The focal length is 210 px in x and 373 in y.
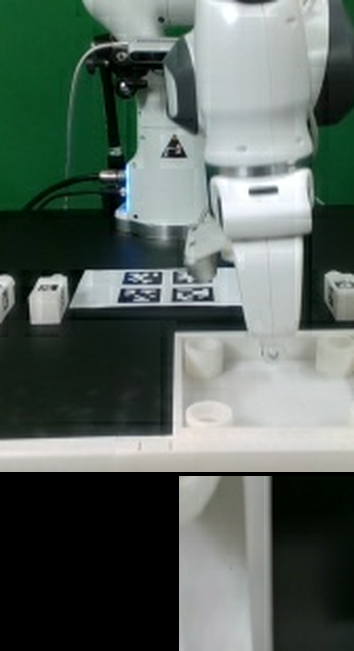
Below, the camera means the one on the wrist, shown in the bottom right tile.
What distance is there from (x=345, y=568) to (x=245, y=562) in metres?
0.04

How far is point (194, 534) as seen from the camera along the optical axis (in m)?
0.08

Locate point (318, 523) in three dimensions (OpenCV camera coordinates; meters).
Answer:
(0.021, -0.009, 0.087)

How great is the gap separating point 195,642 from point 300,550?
5.1cm

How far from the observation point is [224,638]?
0.307 feet

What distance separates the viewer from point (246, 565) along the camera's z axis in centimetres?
8.7

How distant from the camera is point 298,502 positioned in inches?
3.34

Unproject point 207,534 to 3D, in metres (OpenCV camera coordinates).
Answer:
(-0.023, -0.006, 0.083)

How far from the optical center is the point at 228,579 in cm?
8.8

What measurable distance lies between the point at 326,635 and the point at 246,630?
1.46 inches

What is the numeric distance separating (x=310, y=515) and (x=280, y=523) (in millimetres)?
12

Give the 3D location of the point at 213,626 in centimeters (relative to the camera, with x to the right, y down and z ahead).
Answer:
(-2.3, 1.5, 9.2)

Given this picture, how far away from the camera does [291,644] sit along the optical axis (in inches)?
3.88

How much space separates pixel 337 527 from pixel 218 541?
0.05m

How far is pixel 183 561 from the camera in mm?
85

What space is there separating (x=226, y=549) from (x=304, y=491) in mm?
33

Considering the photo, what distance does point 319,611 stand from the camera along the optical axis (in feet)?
0.31

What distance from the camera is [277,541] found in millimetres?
88
